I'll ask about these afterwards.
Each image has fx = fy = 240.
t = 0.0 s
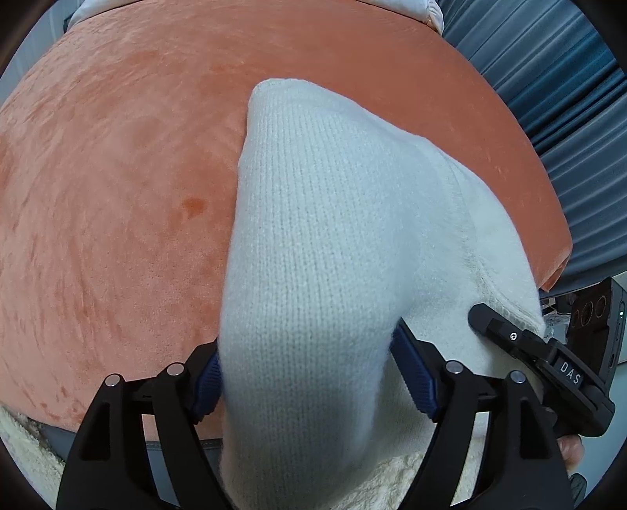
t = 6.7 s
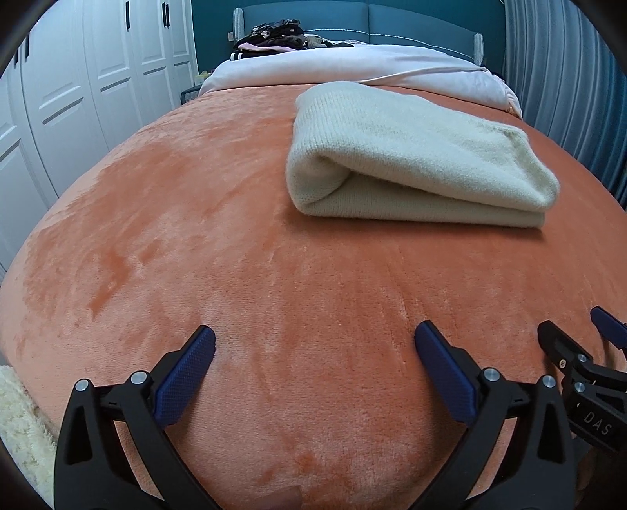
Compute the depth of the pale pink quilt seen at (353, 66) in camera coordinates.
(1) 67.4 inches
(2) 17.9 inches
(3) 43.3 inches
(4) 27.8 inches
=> (4)
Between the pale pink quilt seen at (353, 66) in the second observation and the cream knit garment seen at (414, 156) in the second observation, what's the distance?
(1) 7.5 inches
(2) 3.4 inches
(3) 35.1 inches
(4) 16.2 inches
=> (3)
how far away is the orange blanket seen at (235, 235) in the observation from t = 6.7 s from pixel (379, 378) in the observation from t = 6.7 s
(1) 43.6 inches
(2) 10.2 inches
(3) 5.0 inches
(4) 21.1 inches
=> (3)
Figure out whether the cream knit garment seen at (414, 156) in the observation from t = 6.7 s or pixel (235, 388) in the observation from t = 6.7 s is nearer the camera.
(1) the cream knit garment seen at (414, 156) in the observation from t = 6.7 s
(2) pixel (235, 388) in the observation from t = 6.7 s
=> (2)
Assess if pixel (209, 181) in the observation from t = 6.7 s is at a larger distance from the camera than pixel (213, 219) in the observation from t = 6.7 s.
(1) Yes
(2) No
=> (1)
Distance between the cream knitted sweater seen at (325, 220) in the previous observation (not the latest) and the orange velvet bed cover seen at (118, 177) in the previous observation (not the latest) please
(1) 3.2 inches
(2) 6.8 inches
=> (2)
